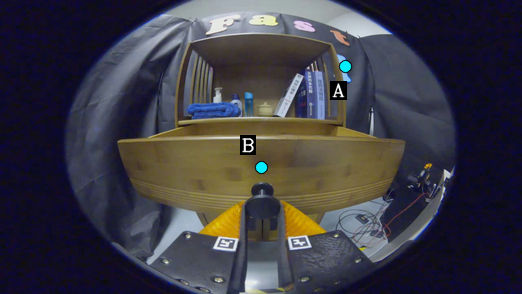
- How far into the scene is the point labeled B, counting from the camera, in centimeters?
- Roughly 15.3 cm.
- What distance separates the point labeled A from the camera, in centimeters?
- Roughly 66.3 cm.
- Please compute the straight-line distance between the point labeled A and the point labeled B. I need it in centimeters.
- Roughly 112.6 cm.
